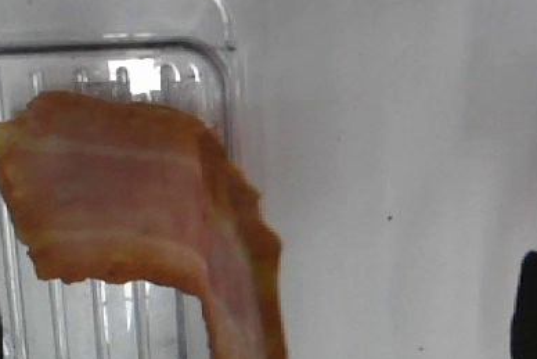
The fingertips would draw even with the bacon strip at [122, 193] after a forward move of 55 mm.
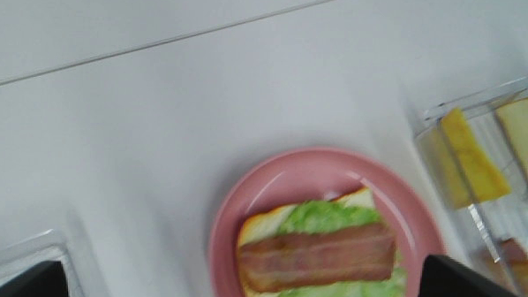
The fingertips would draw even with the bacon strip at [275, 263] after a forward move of 203 mm.
